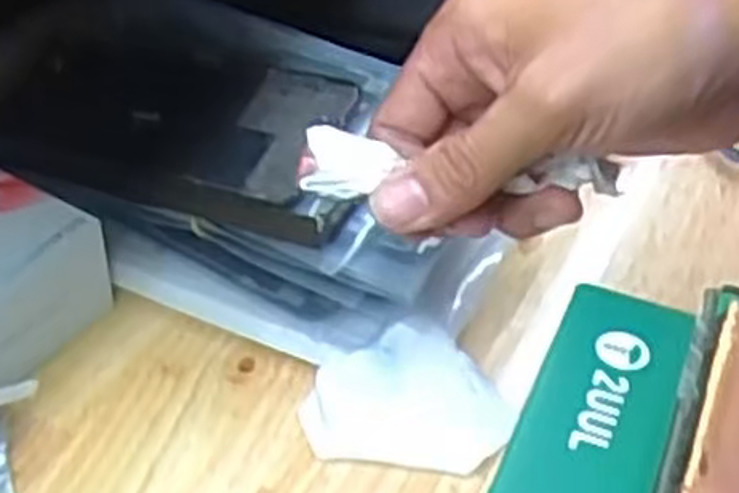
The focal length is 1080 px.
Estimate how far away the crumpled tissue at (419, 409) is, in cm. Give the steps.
Opposite edges: (298, 412), (515, 412)
Real span ≈ 7.7 cm
Span in pixels = 515 - 298 = 217 px
Distance from the camera = focal length * real span / span in pixels = 1080 * 7.7 / 217 = 38.3 cm
